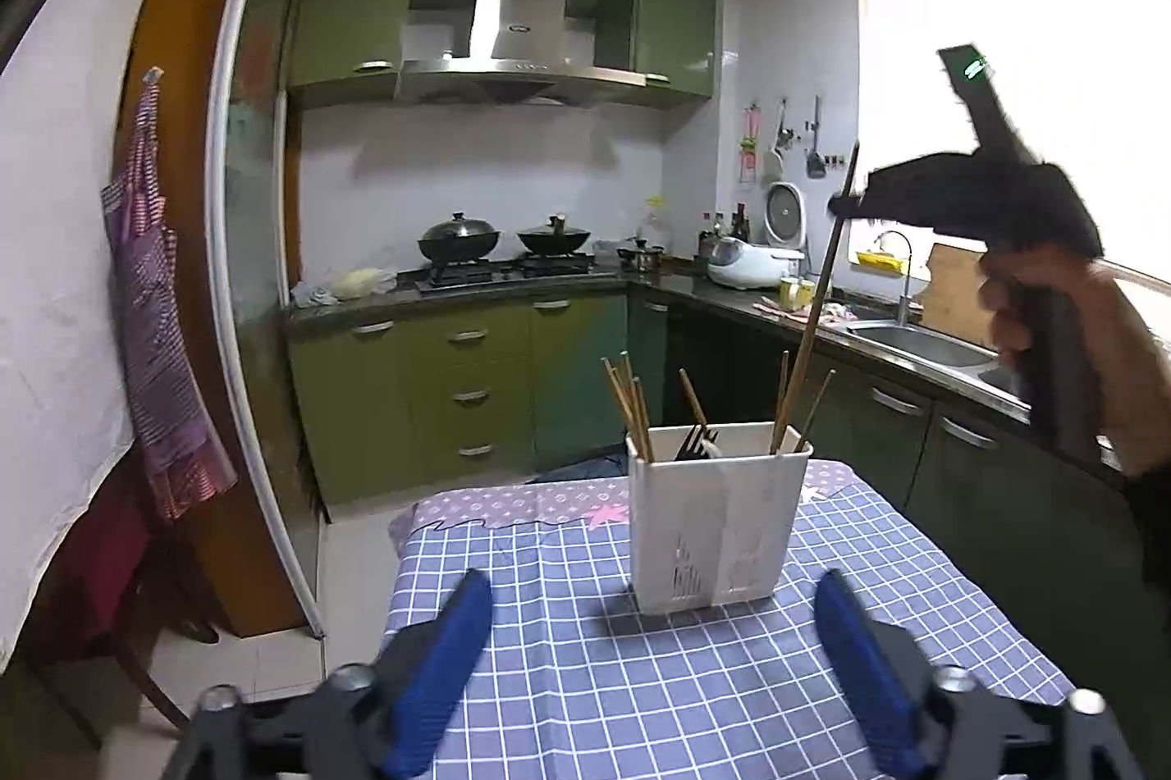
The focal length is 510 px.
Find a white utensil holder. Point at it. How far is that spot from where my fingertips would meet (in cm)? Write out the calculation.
Where the fingertips would meet: at (650, 580), depth ≈ 13.1 cm
White utensil holder: at (716, 519), depth ≈ 39.9 cm
Ahead = object depth - fingertip depth = 39.9 - 13.1 = 26.8 cm
Right of the fingertips ≈ 5.2 cm
Down from the fingertips ≈ 2.1 cm
Straight-line distance = √(ahead² + right² + down²) = √(26.8² + 5.2² + 2.1²) = 27.4 cm
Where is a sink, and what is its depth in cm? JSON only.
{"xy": [928, 343], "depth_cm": 123.0}
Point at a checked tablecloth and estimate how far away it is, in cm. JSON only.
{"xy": [657, 773], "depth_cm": 29.3}
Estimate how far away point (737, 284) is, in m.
1.66
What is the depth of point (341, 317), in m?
1.38
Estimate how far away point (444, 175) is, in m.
1.79
